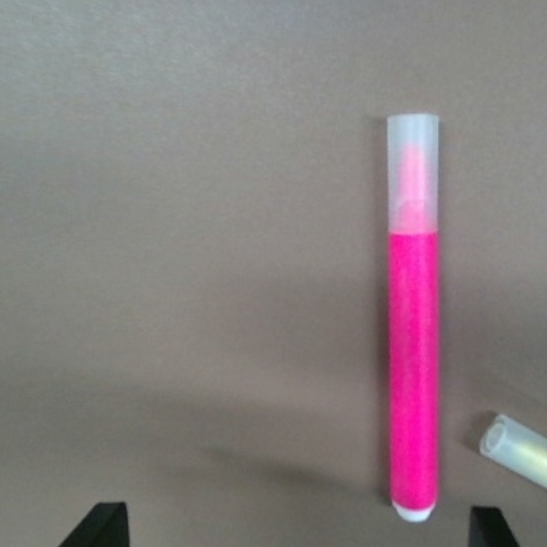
The yellow pen at (511, 442) is the target. Which way does the magenta-pink pen at (411, 130) have to move in the image to reach it, right or left? Right.
Take the yellow pen at (511, 442) as the reference point: in the frame, is the magenta-pink pen at (411, 130) up or down from it? Up.
Is advancing the gripper 20 mm too little to take its fingertips up to the yellow pen at (511, 442)? Return a boolean. True
Assess: does a 20 mm forward motion of the gripper leave the fingertips short of the magenta-pink pen at (411, 130)? Return a boolean. True
